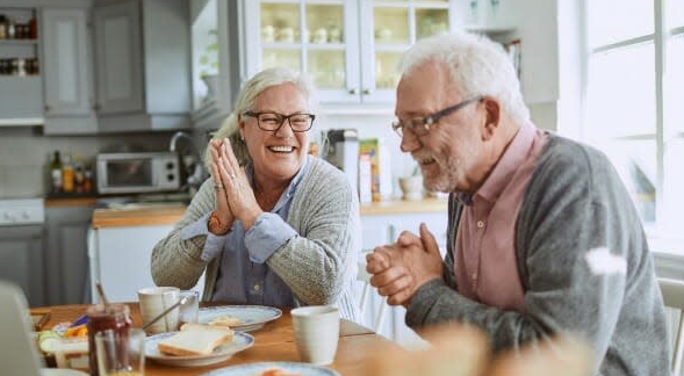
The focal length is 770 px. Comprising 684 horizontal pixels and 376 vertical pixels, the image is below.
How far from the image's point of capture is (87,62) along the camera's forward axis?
5.53 metres

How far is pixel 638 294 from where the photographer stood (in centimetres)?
127

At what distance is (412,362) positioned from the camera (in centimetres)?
36

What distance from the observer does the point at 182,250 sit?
1991 mm

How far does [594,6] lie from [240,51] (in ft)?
5.45

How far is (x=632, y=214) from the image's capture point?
4.13 ft

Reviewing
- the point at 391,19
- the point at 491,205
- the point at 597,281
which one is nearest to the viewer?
the point at 597,281

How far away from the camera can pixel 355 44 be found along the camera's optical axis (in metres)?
3.91

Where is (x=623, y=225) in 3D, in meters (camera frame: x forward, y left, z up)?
(1.22, -0.44, -0.06)

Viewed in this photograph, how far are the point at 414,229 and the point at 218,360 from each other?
234 centimetres

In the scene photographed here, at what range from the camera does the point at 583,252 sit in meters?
1.18

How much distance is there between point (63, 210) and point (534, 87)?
3.29m

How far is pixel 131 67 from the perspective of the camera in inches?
214

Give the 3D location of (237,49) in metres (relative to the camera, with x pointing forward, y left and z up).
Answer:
(3.85, 0.52, 0.69)

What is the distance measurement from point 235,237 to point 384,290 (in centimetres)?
73

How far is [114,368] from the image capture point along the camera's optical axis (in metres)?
1.12

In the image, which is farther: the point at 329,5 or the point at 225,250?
the point at 329,5

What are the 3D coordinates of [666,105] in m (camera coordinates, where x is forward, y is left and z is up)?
(2.94, -1.23, 0.32)

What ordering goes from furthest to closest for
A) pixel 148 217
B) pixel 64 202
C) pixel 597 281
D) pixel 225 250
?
1. pixel 64 202
2. pixel 148 217
3. pixel 225 250
4. pixel 597 281

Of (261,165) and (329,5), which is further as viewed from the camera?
(329,5)

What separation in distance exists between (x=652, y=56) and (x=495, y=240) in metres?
2.06

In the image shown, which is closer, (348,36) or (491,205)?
(491,205)

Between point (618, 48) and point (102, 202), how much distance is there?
3388mm
